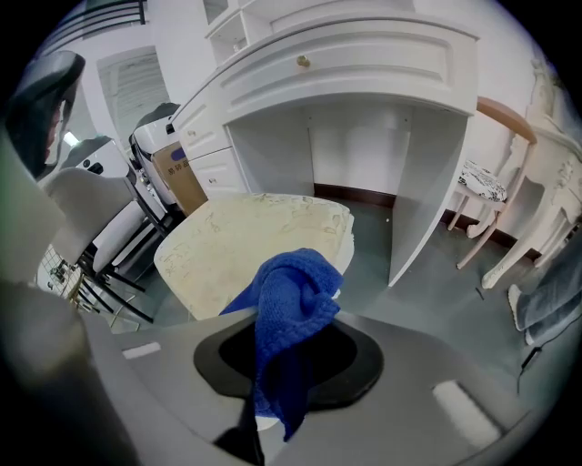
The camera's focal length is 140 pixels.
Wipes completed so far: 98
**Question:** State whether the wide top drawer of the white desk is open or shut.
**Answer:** Shut

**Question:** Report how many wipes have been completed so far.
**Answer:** 98 wipes

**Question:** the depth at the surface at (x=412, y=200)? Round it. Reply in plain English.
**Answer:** The surface at (x=412, y=200) lies at roughly 43 centimetres from the camera.

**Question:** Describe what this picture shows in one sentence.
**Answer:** A gripper holds a blue cloth in front of a cream padded seat and a white desk, with chairs and other furniture around the room.

